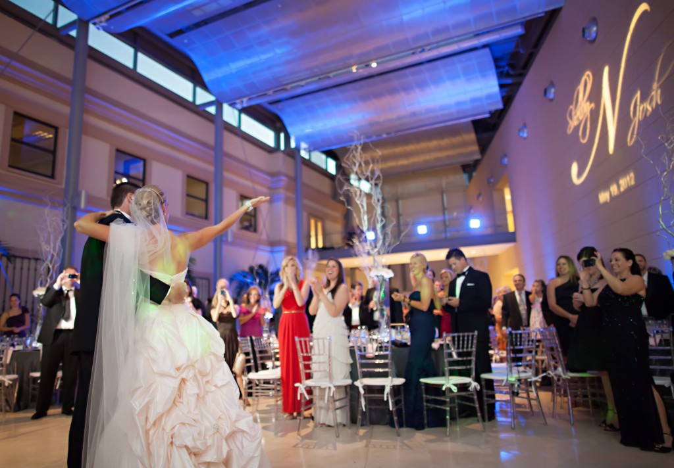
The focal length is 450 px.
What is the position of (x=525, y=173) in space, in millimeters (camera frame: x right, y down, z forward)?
(4979, -1608, 11789)

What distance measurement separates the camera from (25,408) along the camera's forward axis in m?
6.05

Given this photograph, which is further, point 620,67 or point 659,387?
point 620,67

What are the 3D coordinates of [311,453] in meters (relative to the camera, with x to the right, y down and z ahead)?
(-0.21, 1.76, 3.57)

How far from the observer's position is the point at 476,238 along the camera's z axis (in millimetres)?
14531

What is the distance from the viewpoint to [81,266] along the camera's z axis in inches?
97.9

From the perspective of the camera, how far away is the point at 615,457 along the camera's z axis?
3.18 meters

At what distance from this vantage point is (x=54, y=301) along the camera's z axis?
5473 millimetres

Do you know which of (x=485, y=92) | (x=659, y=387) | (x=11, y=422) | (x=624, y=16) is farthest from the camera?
(x=485, y=92)

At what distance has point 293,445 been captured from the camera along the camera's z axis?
150 inches

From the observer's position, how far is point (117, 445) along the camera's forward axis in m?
2.14

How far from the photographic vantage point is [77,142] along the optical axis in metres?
8.62

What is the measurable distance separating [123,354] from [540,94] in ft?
34.0

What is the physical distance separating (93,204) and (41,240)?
2199 millimetres

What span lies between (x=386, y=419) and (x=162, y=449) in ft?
9.43

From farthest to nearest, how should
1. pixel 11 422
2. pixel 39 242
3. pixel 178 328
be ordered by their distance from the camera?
1. pixel 39 242
2. pixel 11 422
3. pixel 178 328

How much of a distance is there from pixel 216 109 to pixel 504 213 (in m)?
9.45

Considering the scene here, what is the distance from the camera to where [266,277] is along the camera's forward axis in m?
14.2

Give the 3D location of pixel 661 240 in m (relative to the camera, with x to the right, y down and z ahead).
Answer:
(4.00, 0.08, 5.50)

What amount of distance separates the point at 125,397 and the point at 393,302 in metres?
4.99

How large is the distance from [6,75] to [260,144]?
850 cm

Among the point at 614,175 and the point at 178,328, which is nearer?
the point at 178,328
